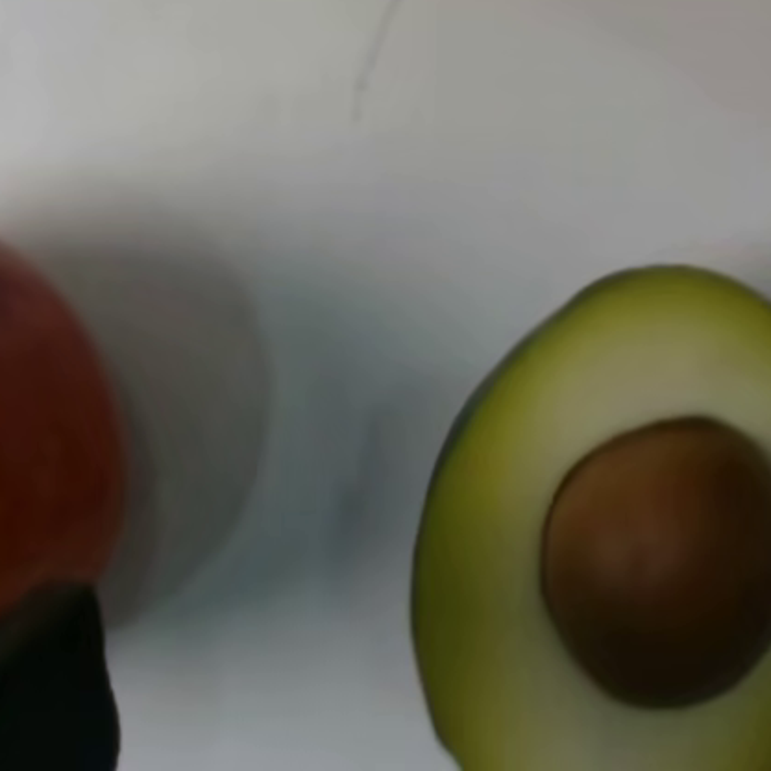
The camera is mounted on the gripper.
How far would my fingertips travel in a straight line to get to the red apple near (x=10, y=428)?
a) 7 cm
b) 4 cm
a) 7 cm
